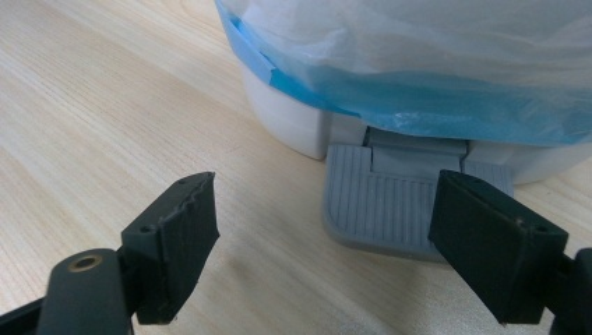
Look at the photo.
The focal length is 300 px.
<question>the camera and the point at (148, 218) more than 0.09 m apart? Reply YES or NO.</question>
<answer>NO.</answer>
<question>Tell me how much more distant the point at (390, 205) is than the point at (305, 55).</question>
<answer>Around 0.031 m.</answer>
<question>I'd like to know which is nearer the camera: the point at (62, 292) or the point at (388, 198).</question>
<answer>The point at (62, 292).</answer>
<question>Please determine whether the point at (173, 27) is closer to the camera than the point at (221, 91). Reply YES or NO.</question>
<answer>NO.</answer>
